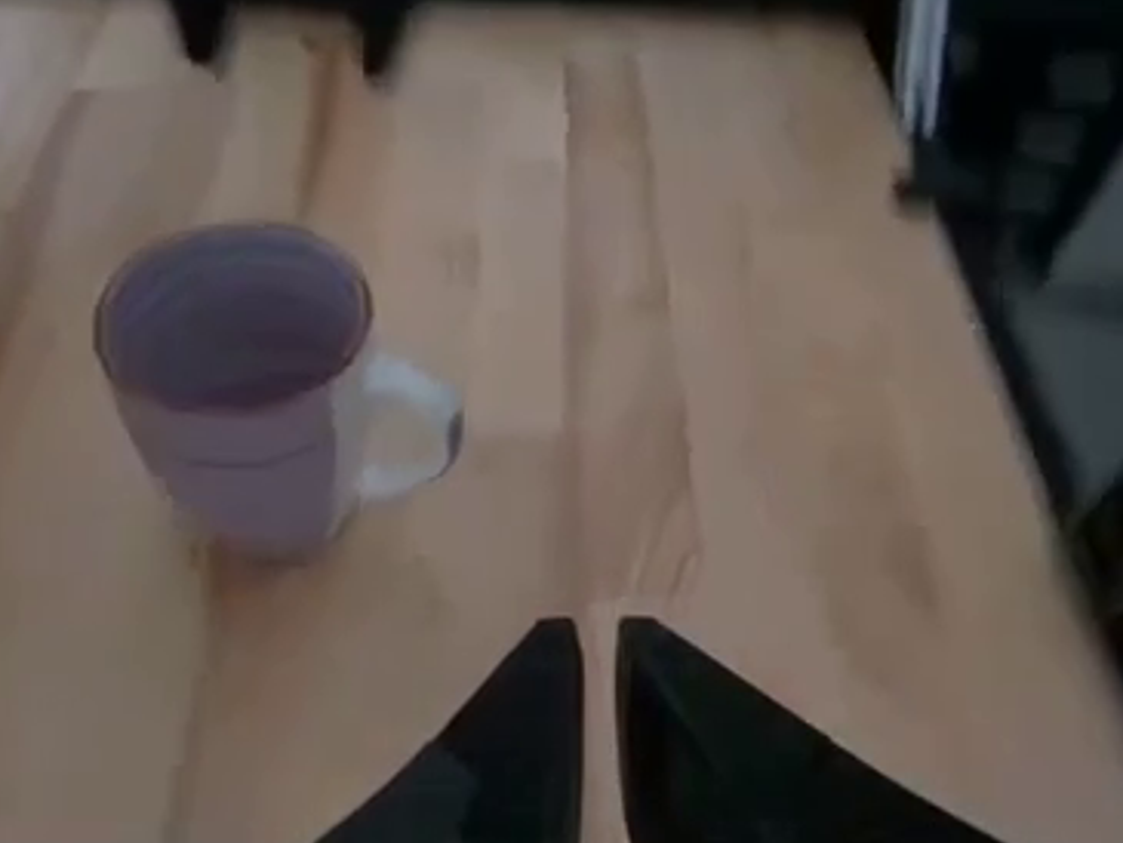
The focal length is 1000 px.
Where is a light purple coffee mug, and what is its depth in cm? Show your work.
Pixel: (235, 318)
Endpoints: (165, 241), (355, 502)
Apparent size = √((355 − 165)² + (502 − 241)²) = 323 px
True size ≈ 11.0 cm
Distance from the camera = focal length × true size ÷ apparent size = 1000 × 11.0 ÷ 323 = 34.1 cm
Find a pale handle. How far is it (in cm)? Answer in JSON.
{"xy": [398, 379], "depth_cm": 32.5}
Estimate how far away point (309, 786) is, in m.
0.329
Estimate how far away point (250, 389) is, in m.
0.369
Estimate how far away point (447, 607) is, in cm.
37.2
